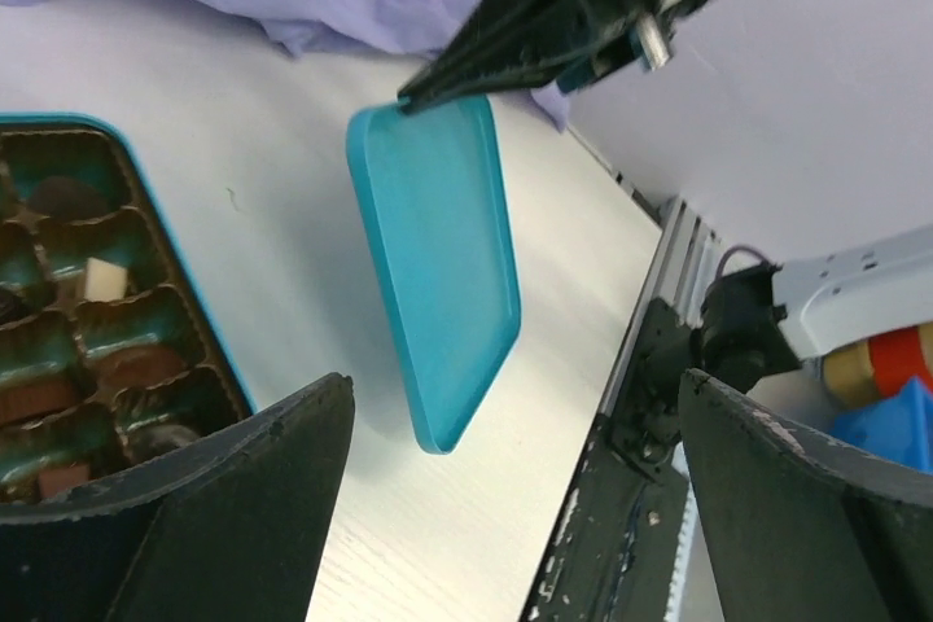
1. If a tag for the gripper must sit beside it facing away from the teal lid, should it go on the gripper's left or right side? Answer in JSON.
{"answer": "right"}
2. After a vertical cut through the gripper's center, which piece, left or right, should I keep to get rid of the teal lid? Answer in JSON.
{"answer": "right"}
